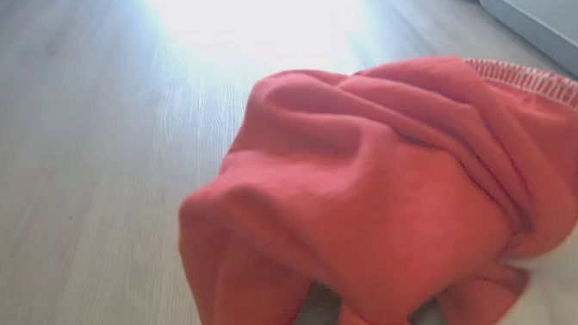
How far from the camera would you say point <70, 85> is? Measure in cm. 124.9cm.
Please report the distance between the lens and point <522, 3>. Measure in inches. 48.4in.
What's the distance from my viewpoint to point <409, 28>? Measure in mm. 1452mm.
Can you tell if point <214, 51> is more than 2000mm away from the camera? No.
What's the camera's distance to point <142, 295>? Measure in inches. 26.6in.
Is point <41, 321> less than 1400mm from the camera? Yes.
